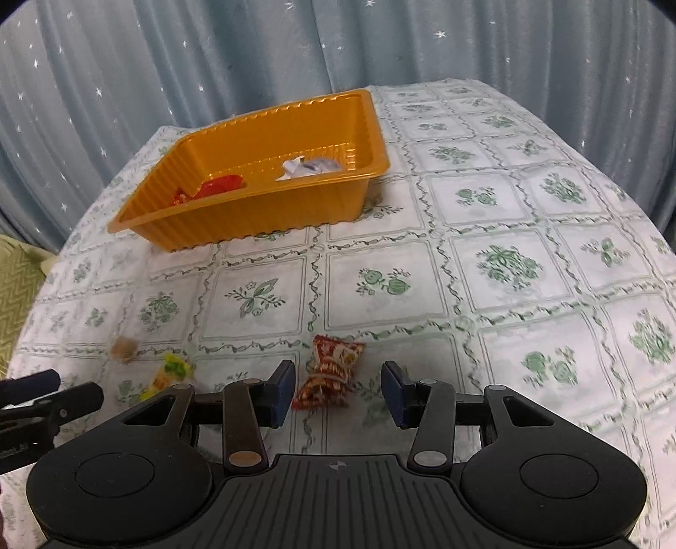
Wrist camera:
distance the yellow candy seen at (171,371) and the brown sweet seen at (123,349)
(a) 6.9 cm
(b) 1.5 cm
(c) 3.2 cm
a

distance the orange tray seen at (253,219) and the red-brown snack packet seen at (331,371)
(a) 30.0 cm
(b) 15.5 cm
b

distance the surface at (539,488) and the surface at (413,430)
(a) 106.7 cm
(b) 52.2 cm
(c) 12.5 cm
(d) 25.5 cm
c

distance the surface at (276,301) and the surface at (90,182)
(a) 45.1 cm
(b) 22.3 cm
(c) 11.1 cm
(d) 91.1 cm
d

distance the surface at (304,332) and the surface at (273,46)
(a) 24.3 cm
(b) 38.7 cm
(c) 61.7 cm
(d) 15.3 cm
c

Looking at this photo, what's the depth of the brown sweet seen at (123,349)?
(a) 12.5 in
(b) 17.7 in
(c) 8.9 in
c

